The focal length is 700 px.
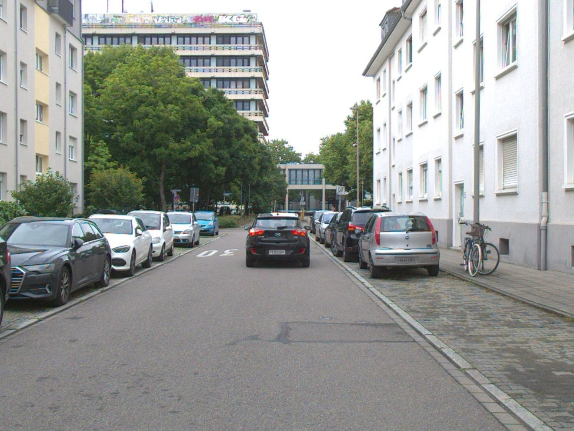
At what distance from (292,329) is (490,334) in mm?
2527

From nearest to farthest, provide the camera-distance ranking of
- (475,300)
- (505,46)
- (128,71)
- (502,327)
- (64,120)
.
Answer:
1. (502,327)
2. (475,300)
3. (505,46)
4. (64,120)
5. (128,71)

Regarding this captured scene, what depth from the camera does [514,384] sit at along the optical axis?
6410 mm

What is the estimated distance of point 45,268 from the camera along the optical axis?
11.8 m

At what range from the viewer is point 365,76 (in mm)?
46989

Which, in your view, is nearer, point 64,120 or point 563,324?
point 563,324

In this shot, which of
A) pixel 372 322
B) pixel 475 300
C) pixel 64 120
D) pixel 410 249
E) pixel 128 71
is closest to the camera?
pixel 372 322

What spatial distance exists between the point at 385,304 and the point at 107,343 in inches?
195

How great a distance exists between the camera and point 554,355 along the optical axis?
762 cm

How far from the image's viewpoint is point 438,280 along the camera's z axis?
1574cm

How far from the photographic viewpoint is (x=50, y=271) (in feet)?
38.9

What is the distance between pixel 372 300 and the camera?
12.5 meters

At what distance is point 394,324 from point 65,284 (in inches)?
238

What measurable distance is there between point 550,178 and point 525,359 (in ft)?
31.6

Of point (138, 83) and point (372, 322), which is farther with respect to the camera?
point (138, 83)

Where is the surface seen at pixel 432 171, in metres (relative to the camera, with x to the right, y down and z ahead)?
(5.82, -1.68, 27.90)

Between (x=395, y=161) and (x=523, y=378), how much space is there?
31875mm

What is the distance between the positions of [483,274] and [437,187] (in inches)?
474

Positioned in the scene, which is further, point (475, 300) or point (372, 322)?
point (475, 300)

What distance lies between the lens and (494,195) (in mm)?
20086

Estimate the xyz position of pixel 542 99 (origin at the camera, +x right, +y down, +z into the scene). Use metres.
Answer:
(6.02, -2.60, 16.51)

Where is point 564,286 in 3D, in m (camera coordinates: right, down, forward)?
(5.15, 1.26, 13.02)

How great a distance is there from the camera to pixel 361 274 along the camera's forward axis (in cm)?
1735
